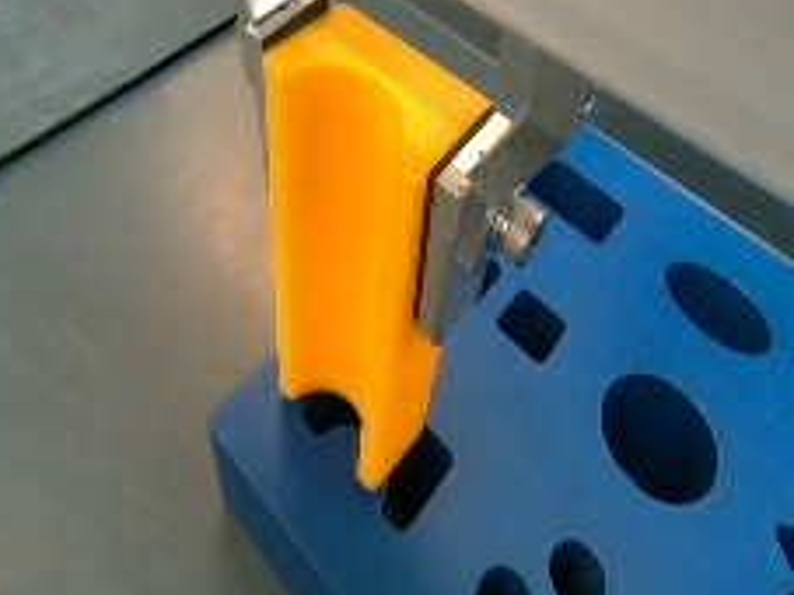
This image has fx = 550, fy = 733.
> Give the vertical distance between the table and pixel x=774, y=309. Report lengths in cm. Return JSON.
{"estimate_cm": 4.8}
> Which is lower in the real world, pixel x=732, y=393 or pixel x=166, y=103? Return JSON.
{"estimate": "pixel x=166, y=103"}
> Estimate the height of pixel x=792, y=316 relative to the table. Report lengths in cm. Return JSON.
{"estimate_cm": 4.8}
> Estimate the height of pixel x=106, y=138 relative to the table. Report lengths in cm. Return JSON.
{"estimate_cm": 0.0}
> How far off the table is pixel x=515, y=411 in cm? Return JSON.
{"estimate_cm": 4.8}
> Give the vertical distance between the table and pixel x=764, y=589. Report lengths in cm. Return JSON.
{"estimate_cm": 4.8}
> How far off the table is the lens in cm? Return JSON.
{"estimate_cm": 22.0}
